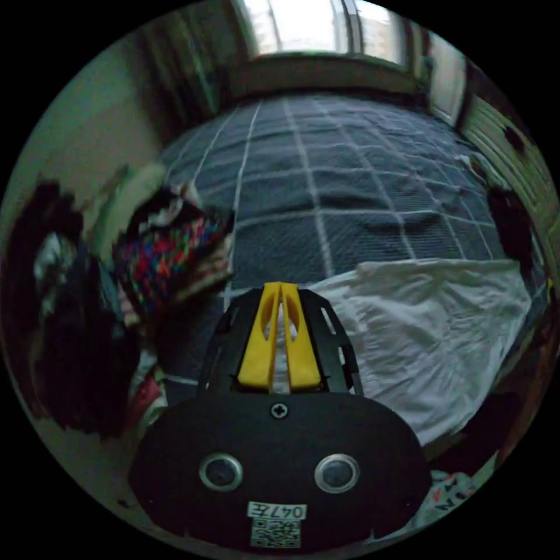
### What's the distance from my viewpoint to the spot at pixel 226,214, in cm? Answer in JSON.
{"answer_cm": 39.1}

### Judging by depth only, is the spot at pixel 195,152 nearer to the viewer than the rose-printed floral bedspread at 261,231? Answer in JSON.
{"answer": null}

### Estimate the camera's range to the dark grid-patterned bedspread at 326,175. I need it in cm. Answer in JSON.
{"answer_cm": 42.8}

